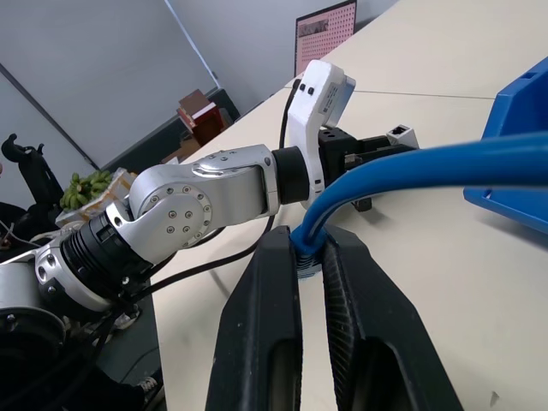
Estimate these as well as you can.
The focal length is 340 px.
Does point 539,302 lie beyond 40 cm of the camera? no
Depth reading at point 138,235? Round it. 23 cm
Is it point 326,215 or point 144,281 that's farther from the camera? point 144,281
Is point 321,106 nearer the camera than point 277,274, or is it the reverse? point 277,274
